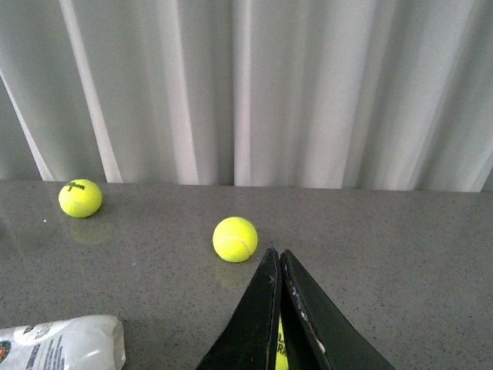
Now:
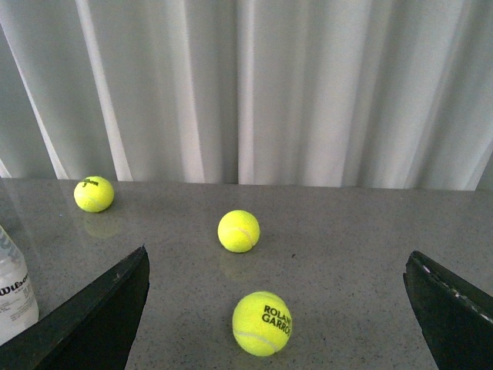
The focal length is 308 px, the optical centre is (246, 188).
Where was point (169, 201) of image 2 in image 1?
[161, 205]
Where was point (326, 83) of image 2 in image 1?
[327, 80]
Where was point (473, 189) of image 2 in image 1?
[478, 190]
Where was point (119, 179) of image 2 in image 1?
[108, 180]
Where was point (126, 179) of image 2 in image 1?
[116, 180]
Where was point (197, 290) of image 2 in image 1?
[191, 305]
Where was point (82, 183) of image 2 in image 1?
[67, 187]
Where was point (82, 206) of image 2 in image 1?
[67, 212]
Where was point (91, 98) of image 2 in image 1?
[76, 95]
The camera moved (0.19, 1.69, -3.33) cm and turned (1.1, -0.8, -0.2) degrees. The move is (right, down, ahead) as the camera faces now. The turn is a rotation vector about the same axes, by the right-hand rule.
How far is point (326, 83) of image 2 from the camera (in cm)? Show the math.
In image 1: (327, 80)
Lens distortion: small
With the camera's turn undone = (327, 80) rotated by (-1.1, 0.8, 0.2) degrees = (331, 86)
Shift in x = 331 - 326 = 5 px, too small to triangulate
Estimated depth ~ 58.7 cm
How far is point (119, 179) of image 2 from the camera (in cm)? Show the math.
In image 1: (108, 180)
Lens distortion: small
With the camera's turn undone = (108, 180) rotated by (-1.1, 0.8, 0.2) degrees = (113, 185)
Shift in x = 113 - 119 = -6 px, too small to triangulate
Estimated depth ~ 71.8 cm
